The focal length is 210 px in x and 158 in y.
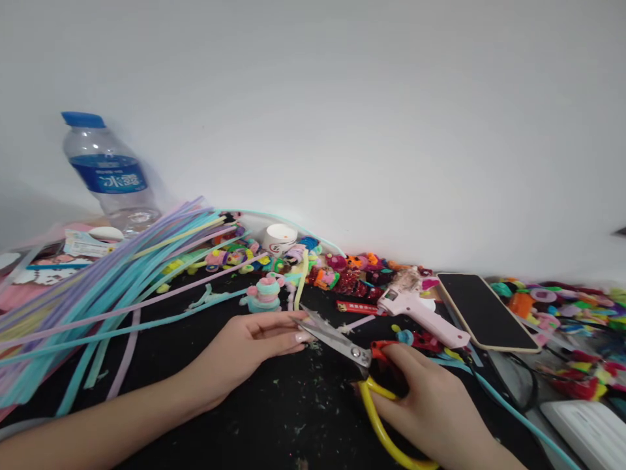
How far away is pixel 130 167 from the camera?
254 millimetres

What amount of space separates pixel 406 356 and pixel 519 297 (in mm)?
310

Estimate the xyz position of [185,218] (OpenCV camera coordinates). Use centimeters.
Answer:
(-19.9, -3.5, 31.1)

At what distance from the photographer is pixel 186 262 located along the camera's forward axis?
11.37 inches

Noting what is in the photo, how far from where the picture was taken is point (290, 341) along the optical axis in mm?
208

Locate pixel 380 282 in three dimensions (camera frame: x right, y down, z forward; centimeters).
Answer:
(11.1, 10.4, 34.7)

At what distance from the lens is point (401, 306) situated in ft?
0.95

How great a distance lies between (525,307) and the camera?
0.36m

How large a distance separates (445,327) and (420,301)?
45mm

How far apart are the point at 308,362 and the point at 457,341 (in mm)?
182

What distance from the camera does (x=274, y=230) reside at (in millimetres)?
330

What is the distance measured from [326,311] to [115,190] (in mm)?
361

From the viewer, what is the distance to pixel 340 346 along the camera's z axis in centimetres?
21.3

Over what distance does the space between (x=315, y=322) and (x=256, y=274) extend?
0.482 ft

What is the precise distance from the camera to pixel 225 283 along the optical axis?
309 mm

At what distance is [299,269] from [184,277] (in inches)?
6.70

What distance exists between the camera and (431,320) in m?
0.28

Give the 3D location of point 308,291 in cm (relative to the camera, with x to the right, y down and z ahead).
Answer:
(-0.9, 11.7, 32.4)
